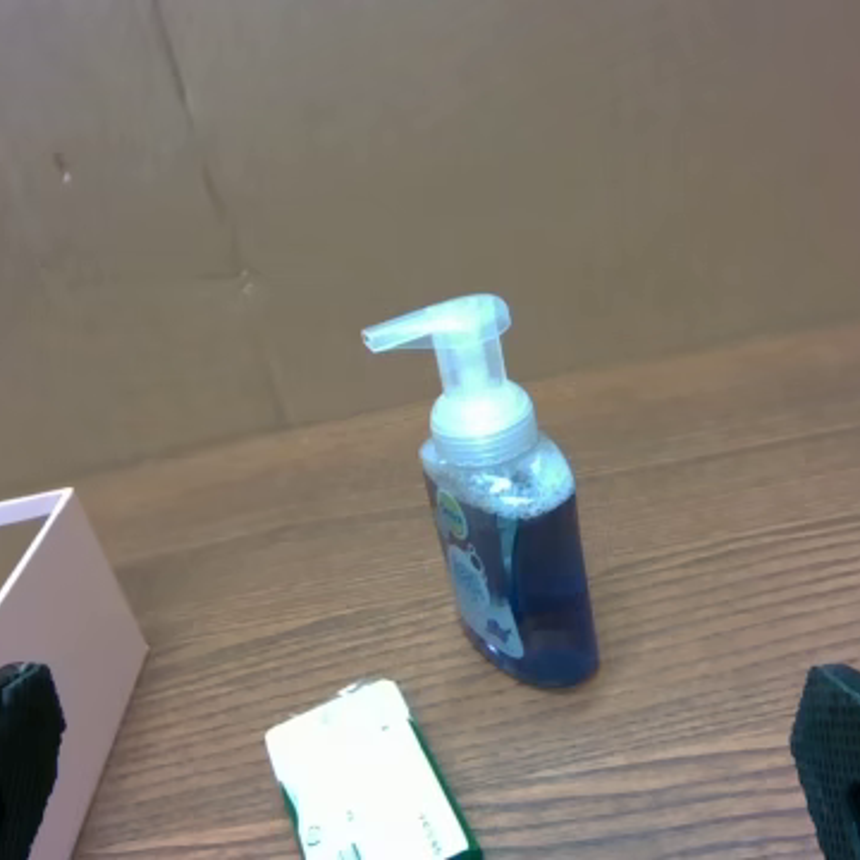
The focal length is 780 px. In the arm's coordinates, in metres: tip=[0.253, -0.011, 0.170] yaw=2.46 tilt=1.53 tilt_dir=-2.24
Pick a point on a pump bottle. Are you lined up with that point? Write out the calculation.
Pump bottle: at (495, 464)
Going straight down, the gripper lands: below the picture
Error right in the picture: about 0.014 m
Error up in the picture: about 0.195 m
Picture right, in the arm's axes = (cos(yaw), sin(yaw)) = (cos(2.46), sin(2.46)) = (-0.777, 0.630)
Picture up, in the arm's axes = (-sin(yaw), cos(yaw)) = (-0.630, -0.777)
Move = error right * picture right + error up * picture up = 0.014 * (-0.777, 0.630) + 0.195 * (-0.630, -0.777) = (-0.134, -0.143) m
Target = tip + move = (0.253, -0.011) + (-0.134, -0.143) = (0.119, -0.154) m
Length of the move = sqrt((-0.134)^2 + (-0.143)^2) = 0.196 m
Lined up (within 0.02 m)? 0.196 >= 0.02, so no
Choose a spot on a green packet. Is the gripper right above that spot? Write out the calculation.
Green packet: at (371, 808)
Going straight down, the gripper lands: below the picture
Error right in the picture: about -0.049 m
Error up in the picture: about 0.110 m
Picture right, in the arm's axes = (cos(yaw), sin(yaw)) = (cos(2.46), sin(2.46)) = (-0.777, 0.630)
Picture up, in the arm's axes = (-sin(yaw), cos(yaw)) = (-0.630, -0.777)
Move = error right * picture right + error up * picture up = -0.049 * (-0.777, 0.630) + 0.110 * (-0.630, -0.777) = (-0.031, -0.116) m
Target = tip + move = (0.253, -0.011) + (-0.031, -0.116) = (0.222, -0.127) m
Length of the move = sqrt((-0.031)^2 + (-0.116)^2) = 0.120 m
Lined up (within 0.02 m)? 0.120 >= 0.02, so no
